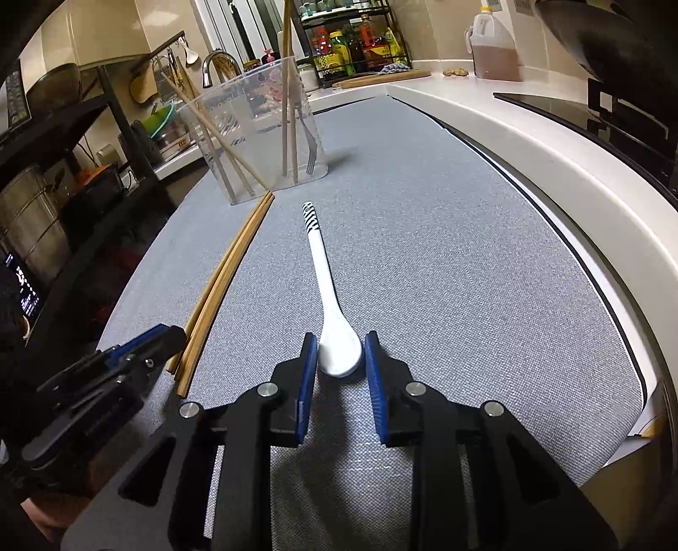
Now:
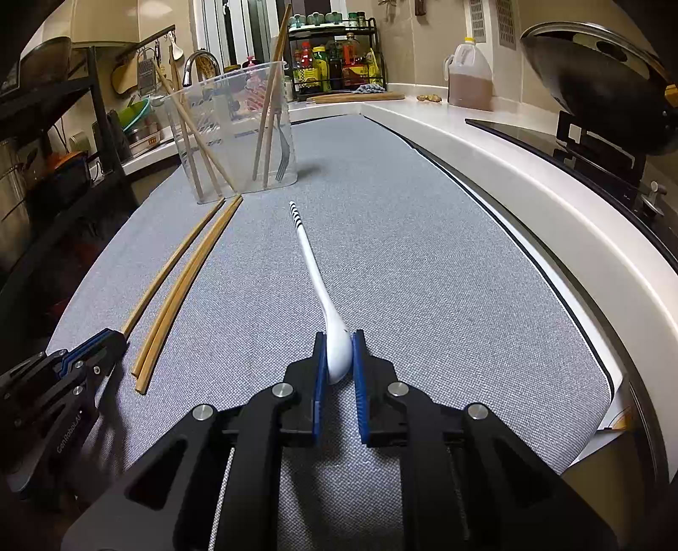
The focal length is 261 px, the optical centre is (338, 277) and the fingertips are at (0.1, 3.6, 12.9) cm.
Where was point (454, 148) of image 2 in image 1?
[483, 126]
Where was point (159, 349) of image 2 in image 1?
[198, 354]
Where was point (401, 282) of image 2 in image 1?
[433, 279]
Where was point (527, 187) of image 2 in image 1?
[561, 166]
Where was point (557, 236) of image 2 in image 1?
[596, 223]
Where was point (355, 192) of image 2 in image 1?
[387, 181]
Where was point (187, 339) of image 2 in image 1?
[225, 344]
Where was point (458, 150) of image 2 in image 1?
[488, 128]
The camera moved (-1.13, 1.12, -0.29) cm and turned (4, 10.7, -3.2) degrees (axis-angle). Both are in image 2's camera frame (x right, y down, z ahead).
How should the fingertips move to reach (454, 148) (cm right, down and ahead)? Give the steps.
Same point in image 1: (483, 126)
Lens distortion: too large to triangulate
Estimated depth ~ 25.0 cm
Right of the camera ~ 13.1 cm
Down from the camera ~ -14.7 cm
Offset = (right, down, depth) - fingertips = (13.1, -14.7, 25.0) - (0.1, 3.6, 12.9) = (13.0, -18.3, 12.1) cm
Between the fingers? no
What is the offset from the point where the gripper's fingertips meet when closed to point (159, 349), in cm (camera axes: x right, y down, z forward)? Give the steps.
Same point in image 1: (198, 354)
Lens distortion: too large to triangulate
Estimated depth ~ 13.4 cm
Right of the camera ~ -11.5 cm
Down from the camera ~ 4.6 cm
Offset = (right, down, depth) - fingertips = (-11.5, 4.6, 13.4) - (0.1, 3.6, 12.9) = (-11.6, 1.0, 0.5) cm
Between the fingers? no
